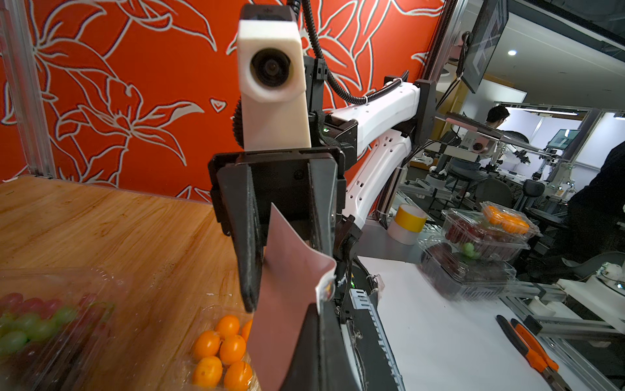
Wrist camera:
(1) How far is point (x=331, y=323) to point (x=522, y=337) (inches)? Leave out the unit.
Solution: 24.2
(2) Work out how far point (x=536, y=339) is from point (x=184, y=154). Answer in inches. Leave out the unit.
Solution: 37.7
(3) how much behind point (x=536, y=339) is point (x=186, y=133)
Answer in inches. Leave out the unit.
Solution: 7.8
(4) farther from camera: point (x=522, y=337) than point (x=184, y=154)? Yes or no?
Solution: no
